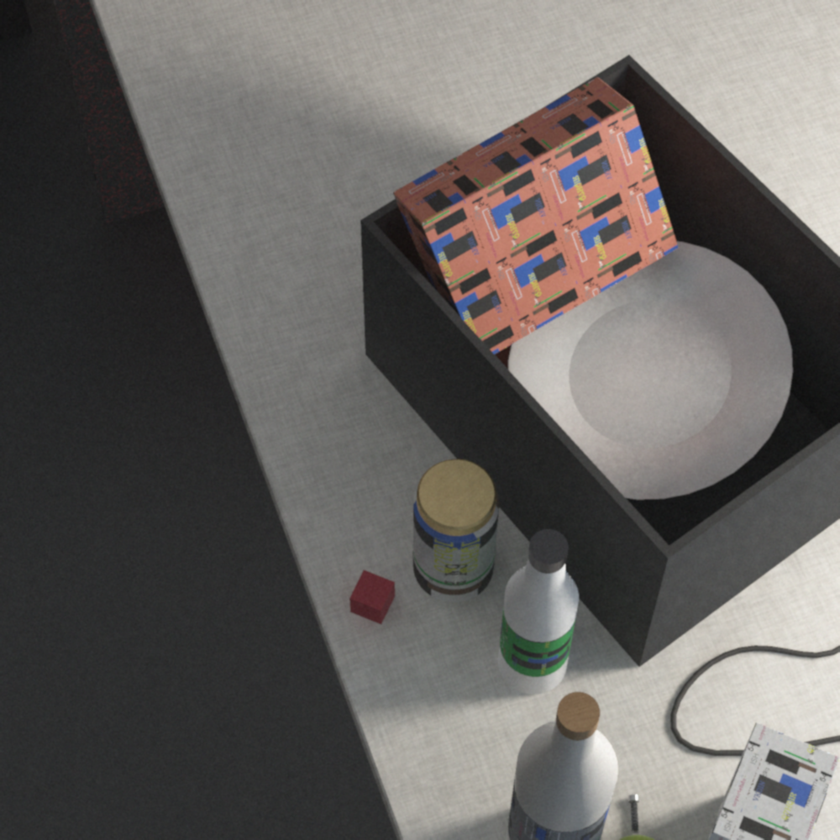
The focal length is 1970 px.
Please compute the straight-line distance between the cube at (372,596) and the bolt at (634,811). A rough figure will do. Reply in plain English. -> The real-world distance between the cube at (372,596) and the bolt at (634,811) is approximately 1 ft.
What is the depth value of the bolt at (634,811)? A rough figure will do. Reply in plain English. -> The z-distance from the camera to the bolt at (634,811) is 5 ft.
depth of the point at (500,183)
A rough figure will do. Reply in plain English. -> In this image, the depth of the point at (500,183) is roughly 5 ft.
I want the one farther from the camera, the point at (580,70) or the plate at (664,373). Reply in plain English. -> For the point at (580,70) versus the plate at (664,373), the deeper object is the point at (580,70).
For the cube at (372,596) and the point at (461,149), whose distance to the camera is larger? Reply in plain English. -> As for the cube at (372,596) and the point at (461,149), the farther away is the point at (461,149).
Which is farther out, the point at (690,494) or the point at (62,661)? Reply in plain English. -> Of the point at (690,494) and the point at (62,661), the camera is farther from the point at (62,661).
